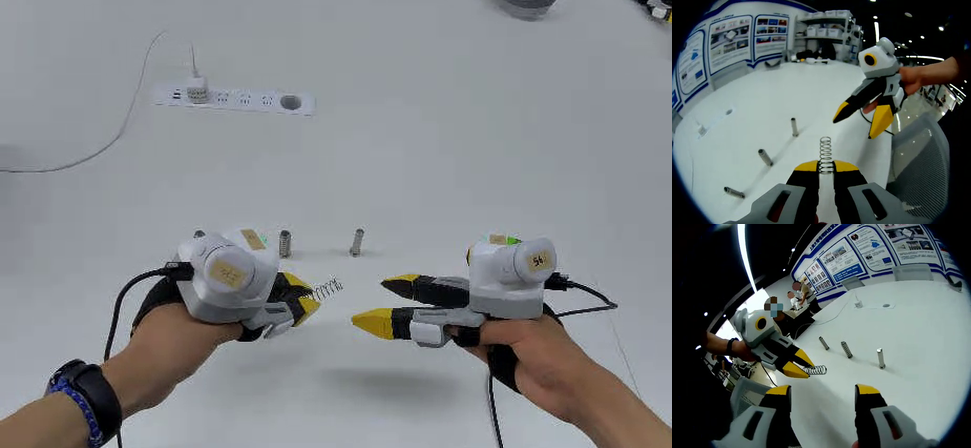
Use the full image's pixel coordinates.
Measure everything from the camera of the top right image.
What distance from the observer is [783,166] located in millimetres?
185

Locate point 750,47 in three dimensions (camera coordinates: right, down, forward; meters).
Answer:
(-1.434, -1.311, 1.307)

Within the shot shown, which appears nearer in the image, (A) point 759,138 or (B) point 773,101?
(A) point 759,138

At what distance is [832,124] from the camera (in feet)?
1.007

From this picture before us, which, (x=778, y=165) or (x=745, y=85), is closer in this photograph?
(x=778, y=165)

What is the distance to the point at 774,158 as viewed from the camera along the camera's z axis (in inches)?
7.71

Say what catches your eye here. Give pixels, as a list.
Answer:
- spring [825, 153]

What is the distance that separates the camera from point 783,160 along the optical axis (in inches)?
7.74

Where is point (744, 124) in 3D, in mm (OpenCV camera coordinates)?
(-261, 42, 260)

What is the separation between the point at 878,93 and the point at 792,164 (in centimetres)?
24.1

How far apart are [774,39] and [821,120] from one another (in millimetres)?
2465

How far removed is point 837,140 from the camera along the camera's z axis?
0.259m

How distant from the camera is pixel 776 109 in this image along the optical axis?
340 mm

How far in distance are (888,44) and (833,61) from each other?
4.551ft

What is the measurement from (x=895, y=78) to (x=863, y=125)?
0.684ft

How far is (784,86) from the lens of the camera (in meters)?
0.499

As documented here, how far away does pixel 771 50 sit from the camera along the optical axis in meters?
1.799

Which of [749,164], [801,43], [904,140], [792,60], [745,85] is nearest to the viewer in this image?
[749,164]
